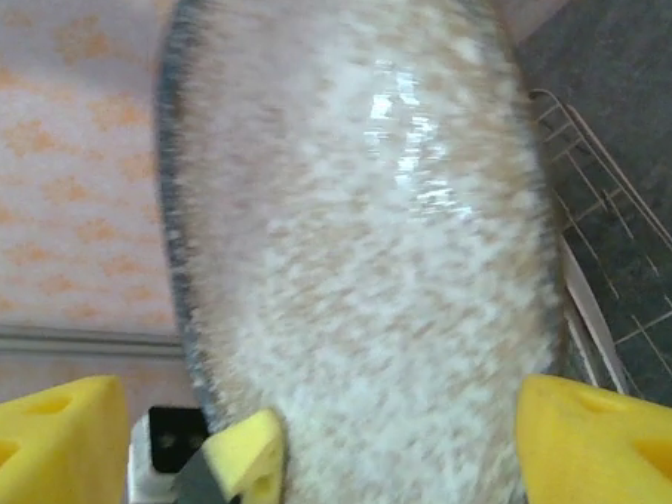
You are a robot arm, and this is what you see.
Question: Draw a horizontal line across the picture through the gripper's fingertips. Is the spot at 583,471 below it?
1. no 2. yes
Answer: 2

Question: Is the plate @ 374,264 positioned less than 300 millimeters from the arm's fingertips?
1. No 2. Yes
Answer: 2

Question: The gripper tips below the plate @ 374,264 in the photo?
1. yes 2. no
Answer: 1

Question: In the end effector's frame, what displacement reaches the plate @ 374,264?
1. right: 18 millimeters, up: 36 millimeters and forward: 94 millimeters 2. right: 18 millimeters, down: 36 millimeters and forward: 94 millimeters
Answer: 2

